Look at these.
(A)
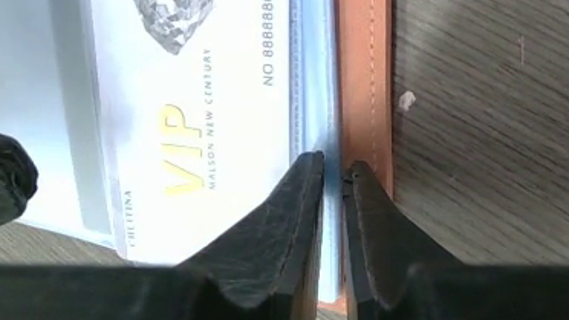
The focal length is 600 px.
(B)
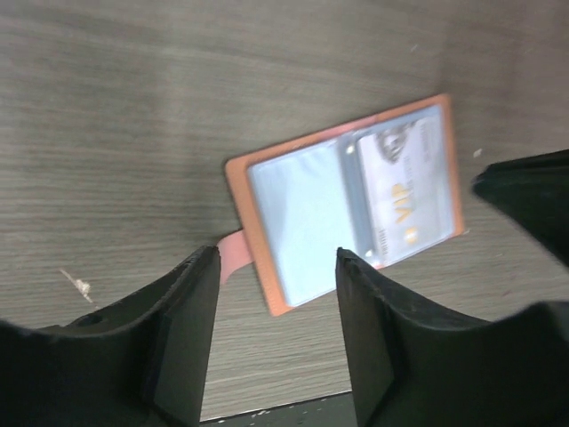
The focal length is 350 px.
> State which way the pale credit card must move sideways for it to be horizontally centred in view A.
Right
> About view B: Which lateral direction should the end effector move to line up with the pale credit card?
Right
